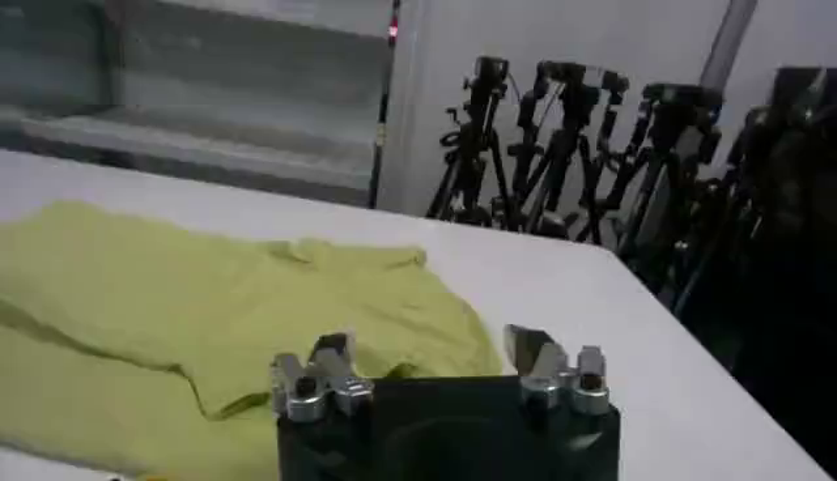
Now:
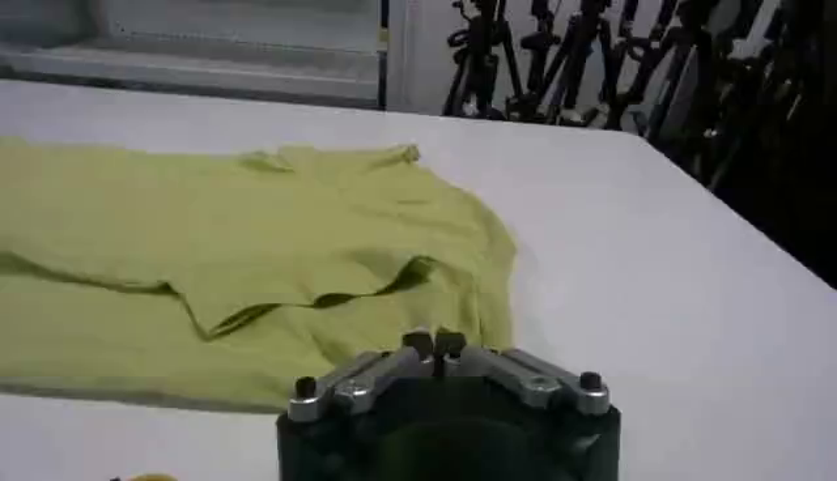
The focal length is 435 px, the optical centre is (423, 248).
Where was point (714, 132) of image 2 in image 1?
[685, 245]
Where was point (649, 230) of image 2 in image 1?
[613, 352]
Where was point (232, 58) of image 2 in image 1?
[237, 139]
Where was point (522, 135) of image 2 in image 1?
[507, 244]
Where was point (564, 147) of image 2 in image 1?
[539, 257]
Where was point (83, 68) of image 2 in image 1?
[93, 138]
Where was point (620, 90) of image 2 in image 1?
[598, 198]
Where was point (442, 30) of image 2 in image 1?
[435, 129]
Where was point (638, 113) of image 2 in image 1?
[616, 219]
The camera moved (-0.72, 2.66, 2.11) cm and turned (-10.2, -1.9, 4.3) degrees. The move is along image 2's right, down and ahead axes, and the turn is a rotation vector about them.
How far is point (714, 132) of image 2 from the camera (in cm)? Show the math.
In image 1: (685, 245)
Lens distortion: small
Without the rotation = (685, 245) rotated by (10.2, 1.9, -4.3) degrees = (707, 145)
Parallax in y = 145 - 132 = 13 px
Pixels from centre = 145 - 248 = -103 px
Depth = (focal length * move down - pixels from centre * move ahead) / parallax = (435 * 2.66 - (-103) * 2.11) / 13 = (1157.1 - (-217.33)) / 13 = 1374.43 / 13 = 105.7 cm
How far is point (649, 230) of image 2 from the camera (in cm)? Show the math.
In image 1: (613, 352)
Lens distortion: small
Without the rotation = (613, 352) rotated by (10.2, 1.9, -4.3) degrees = (630, 259)
Parallax in y = 259 - 230 = 29 px
Pixels from centre = 259 - 248 = 11 px
Depth = (focal length * move down - pixels from centre * move ahead) / parallax = (435 * 2.66 - 11 * 2.11) / 29 = (1157.1 - 23.21) / 29 = 1133.89 / 29 = 39.1 cm
